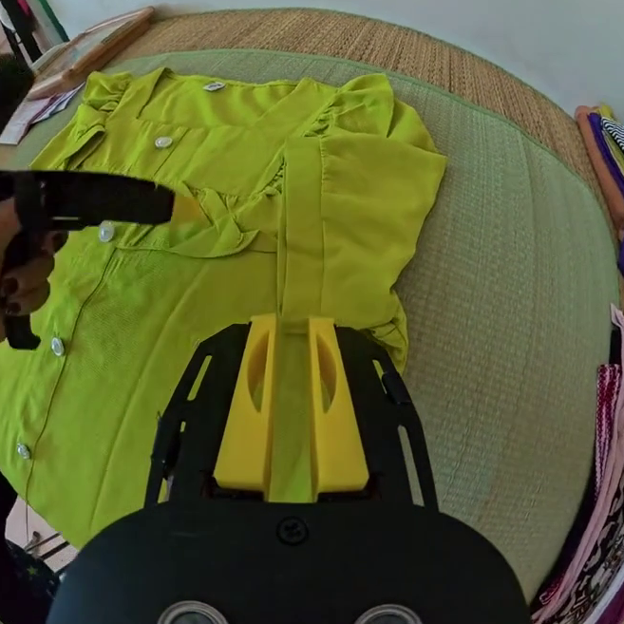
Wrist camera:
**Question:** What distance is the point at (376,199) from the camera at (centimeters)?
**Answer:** Close to 23.9 centimeters.

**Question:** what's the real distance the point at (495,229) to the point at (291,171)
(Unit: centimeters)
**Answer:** Straight line: 22.6 centimeters.

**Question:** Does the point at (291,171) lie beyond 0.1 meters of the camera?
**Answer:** yes

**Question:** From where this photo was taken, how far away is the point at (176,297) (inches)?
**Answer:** 8.7 inches or so.

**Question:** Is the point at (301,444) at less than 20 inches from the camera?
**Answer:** yes

